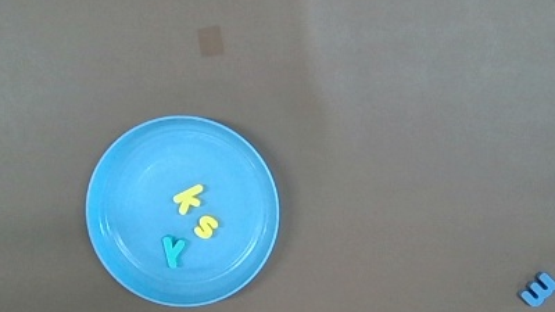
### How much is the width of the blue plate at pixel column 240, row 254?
19.8 centimeters or so.

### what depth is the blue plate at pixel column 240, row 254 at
It's roughly 57.3 centimeters from the lens.

